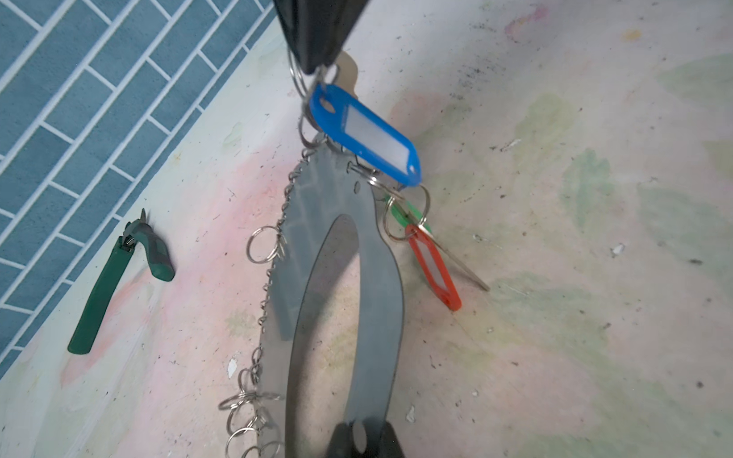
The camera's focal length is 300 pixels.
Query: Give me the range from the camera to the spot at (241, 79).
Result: 18.8 in
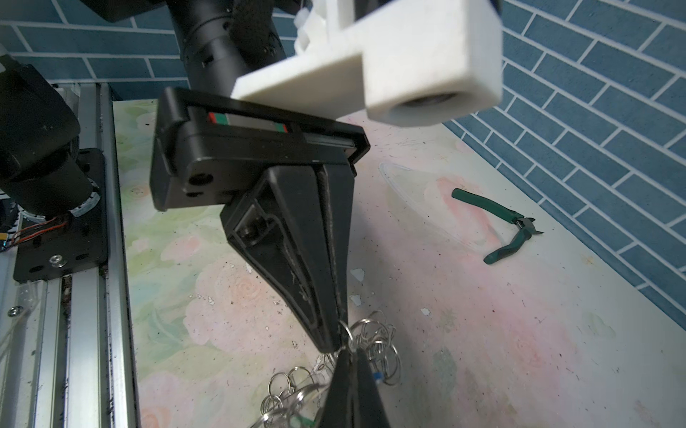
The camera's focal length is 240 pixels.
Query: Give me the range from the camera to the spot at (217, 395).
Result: 9.0 in
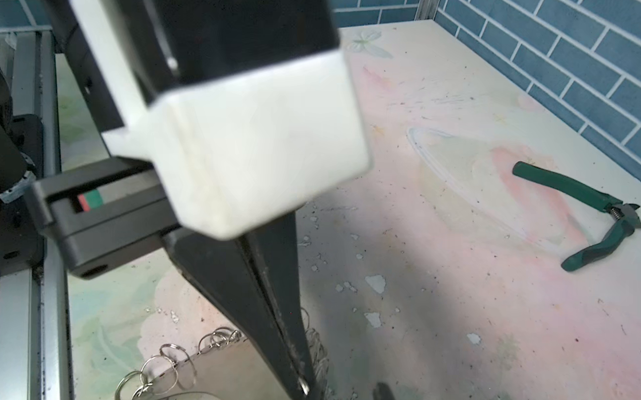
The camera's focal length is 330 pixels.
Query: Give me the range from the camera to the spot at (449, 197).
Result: 16.0 in
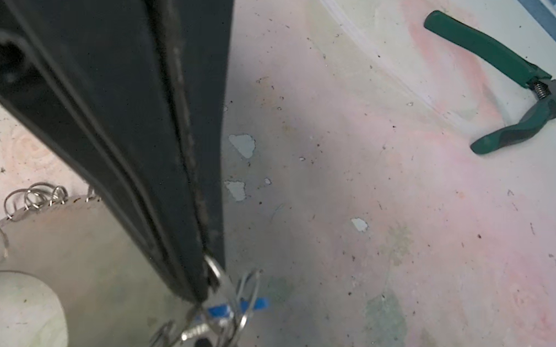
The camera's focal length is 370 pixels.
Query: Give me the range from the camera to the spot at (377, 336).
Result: 10.3 in
